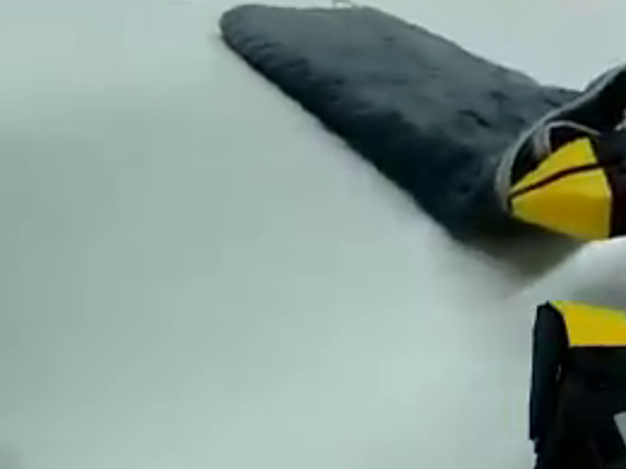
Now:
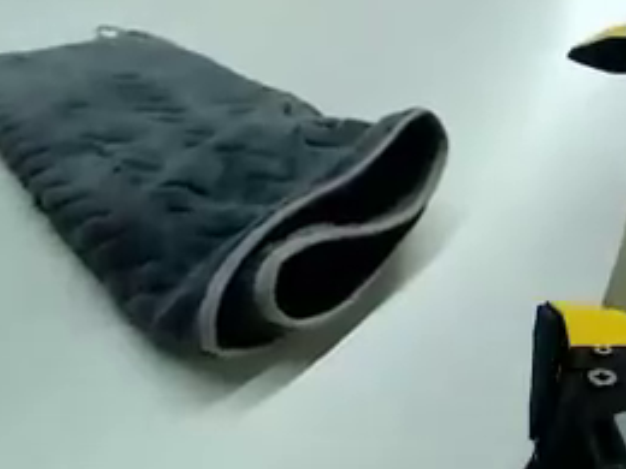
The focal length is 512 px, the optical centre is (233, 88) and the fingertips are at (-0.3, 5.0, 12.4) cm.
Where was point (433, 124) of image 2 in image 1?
out of view
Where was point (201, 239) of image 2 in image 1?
[497, 154]
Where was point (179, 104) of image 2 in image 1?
[439, 63]
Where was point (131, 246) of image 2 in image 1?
[442, 155]
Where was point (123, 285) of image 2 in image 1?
[434, 186]
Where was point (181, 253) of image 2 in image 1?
[481, 161]
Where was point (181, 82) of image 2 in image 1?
[434, 49]
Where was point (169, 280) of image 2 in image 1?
[478, 181]
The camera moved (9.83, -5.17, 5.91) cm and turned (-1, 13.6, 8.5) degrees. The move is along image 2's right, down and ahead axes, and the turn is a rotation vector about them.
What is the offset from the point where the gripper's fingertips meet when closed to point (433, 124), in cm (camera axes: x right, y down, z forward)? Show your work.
In image 1: out of view, so can't triangulate
Estimated depth ≈ 25.9 cm
Right of the camera ≈ 10.7 cm
Down from the camera ≈ 2.0 cm
Offset = (right, down, depth) - fingertips = (10.7, 2.0, 25.9) - (-0.3, 5.0, 12.4) = (11.0, -3.0, 13.5) cm
Would the fingertips close on that exact spot? no
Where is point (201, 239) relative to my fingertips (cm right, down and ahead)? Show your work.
In image 1: (497, 154)
Lens distortion: too large to triangulate
Estimated depth ≈ 21.7 cm
Right of the camera ≈ -1.4 cm
Down from the camera ≈ 6.6 cm
Offset = (right, down, depth) - fingertips = (-1.4, 6.6, 21.7) - (-0.3, 5.0, 12.4) = (-1.1, 1.6, 9.3) cm
Would the fingertips close on that exact spot? no
